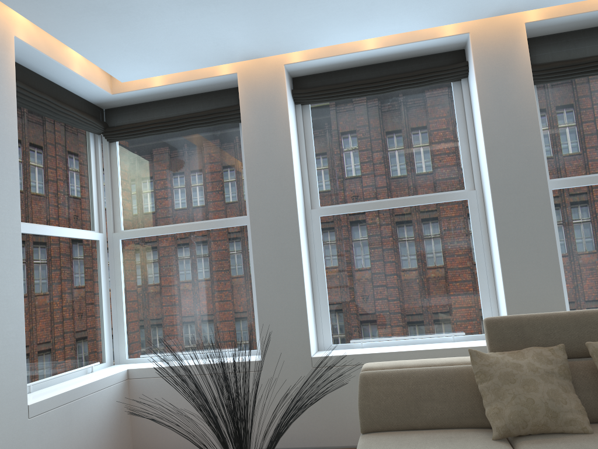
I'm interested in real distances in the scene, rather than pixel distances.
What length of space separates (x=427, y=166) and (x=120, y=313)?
298cm

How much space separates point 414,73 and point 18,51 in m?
2.93

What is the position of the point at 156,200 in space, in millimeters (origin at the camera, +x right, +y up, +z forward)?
(-1300, 221, 4714)

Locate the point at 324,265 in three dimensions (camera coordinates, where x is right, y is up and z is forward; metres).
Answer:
(0.22, -0.34, 4.33)

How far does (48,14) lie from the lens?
3.13 m

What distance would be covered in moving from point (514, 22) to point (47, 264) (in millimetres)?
3943

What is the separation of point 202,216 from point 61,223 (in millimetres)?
1151

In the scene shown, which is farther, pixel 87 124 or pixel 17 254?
pixel 87 124

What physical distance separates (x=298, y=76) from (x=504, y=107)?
1695mm

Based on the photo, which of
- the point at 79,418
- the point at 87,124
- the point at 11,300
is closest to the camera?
the point at 11,300

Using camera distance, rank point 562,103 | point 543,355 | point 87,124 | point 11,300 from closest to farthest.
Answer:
point 543,355 → point 11,300 → point 562,103 → point 87,124

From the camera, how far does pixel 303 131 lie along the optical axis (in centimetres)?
445

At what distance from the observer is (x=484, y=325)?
306cm

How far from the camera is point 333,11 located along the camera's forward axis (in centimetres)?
341

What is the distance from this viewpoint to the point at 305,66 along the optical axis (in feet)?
14.0

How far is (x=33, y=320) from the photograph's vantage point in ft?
12.1

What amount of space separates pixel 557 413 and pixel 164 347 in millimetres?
3158

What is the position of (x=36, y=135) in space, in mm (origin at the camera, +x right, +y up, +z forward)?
(-2027, 683, 3999)

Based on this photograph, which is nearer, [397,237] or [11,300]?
[11,300]

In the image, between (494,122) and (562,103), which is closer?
(494,122)

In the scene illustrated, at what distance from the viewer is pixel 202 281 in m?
4.52

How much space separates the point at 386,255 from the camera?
423cm

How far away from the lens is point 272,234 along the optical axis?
13.4 ft
